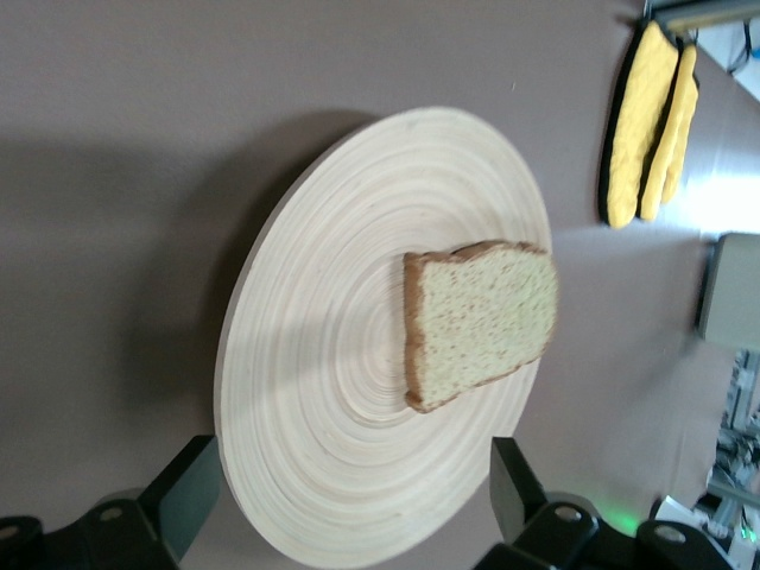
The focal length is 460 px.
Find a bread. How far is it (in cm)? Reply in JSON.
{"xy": [479, 302], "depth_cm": 34.5}
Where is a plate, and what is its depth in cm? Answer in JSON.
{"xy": [344, 475], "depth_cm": 30.7}
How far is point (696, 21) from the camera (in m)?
0.531
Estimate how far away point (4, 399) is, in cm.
18.6
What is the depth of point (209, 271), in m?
0.238
